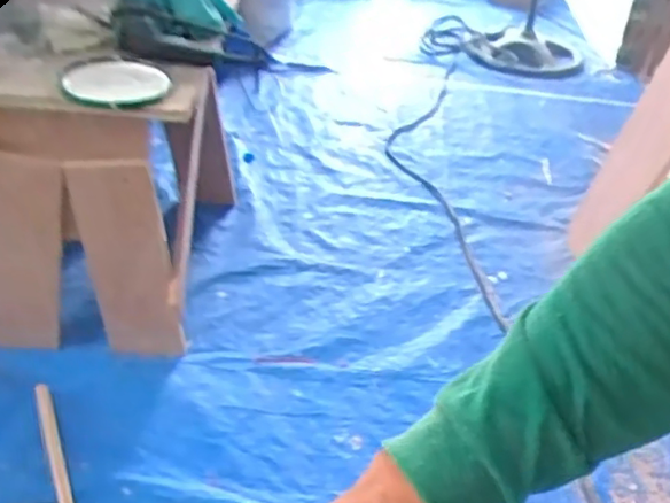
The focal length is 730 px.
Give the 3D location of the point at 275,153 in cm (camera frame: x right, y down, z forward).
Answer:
(-16.7, -27.9, 209.6)

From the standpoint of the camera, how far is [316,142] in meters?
2.143

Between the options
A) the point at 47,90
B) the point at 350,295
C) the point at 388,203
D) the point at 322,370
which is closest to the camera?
the point at 47,90

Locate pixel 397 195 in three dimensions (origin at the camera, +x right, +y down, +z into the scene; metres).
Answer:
(0.171, -0.152, 1.995)

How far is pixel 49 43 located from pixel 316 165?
910 millimetres

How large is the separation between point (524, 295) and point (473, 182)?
0.526 metres

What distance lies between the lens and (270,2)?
2526mm

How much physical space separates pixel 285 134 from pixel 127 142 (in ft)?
3.380

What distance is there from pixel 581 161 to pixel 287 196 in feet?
3.171

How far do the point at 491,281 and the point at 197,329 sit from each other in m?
0.683

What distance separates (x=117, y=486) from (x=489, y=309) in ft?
2.721

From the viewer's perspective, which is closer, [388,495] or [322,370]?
[388,495]

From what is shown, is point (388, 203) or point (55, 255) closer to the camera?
point (55, 255)

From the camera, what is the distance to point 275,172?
199.1 cm

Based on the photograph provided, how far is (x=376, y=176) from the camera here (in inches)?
79.39

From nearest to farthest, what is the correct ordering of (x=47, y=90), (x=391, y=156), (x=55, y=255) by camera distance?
1. (x=47, y=90)
2. (x=55, y=255)
3. (x=391, y=156)

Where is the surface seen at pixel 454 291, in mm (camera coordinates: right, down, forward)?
(274, 91, 1664)

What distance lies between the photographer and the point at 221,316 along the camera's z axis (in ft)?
5.129

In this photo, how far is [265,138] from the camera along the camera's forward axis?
2136 mm

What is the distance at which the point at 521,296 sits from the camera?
168.6cm

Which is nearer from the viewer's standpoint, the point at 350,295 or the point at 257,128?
the point at 350,295

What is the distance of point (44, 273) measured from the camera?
4.160 feet

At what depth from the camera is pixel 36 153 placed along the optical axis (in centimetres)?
118.3
